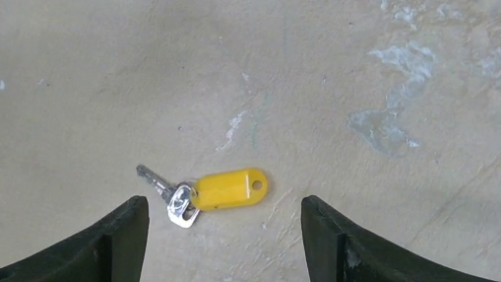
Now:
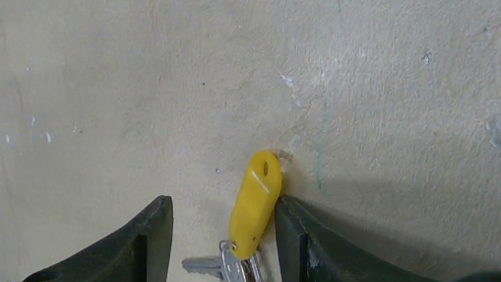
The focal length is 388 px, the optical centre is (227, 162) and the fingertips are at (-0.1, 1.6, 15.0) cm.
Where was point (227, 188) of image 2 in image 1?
[185, 142]
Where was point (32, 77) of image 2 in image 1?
out of view
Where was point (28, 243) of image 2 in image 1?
out of view
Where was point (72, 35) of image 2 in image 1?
[63, 6]
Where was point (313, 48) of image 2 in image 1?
[265, 61]
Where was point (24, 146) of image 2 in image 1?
out of view
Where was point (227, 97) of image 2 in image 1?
[200, 79]
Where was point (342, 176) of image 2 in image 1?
[268, 138]
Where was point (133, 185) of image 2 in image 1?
[95, 135]
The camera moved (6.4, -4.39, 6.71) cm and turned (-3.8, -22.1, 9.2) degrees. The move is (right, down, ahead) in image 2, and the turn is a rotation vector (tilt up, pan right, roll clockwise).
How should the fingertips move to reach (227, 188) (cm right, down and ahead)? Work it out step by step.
Same point in image 1: (185, 142)
Lens distortion: small
With the camera's turn undone = (185, 142) rotated by (3.8, 22.1, -9.2) degrees = (332, 110)
Parallax in x = 332 − 227 = 105 px
Pixels from centre = 332 − 227 = 105 px
Depth = (focal length × move right − pixels from centre × move ahead) / parallax = (388 × 6.4 − 105 × 6.71) / 105 = (2483.2 − 704.55) / 105 = 1778.65 / 105 = 16.9 cm
Right of the camera = (x − centre x) × depth / focal length = (227 − 227) × 16.9 / 388 = 0.0 cm
Down from the camera = (y − centre y) × depth / focal length = (188 − 162) × 16.9 / 388 = 1.1 cm
From the fingertips = (right, down, depth) − fingertips = (0.0, 1.1, 16.9) − (-0.1, 1.6, 15.0) = (0.1, -0.5, 1.9) cm
Between the fingers? no
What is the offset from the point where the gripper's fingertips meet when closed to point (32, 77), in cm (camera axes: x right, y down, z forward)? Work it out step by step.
Same point in image 1: out of view, so can't triangulate
Depth ≈ 26.0 cm
Right of the camera ≈ -13.2 cm
Down from the camera ≈ -5.8 cm
From the fingertips = (right, down, depth) − fingertips = (-13.2, -5.8, 26.0) − (-0.1, 1.6, 15.0) = (-13.1, -7.4, 11.0) cm
Between the fingers? no
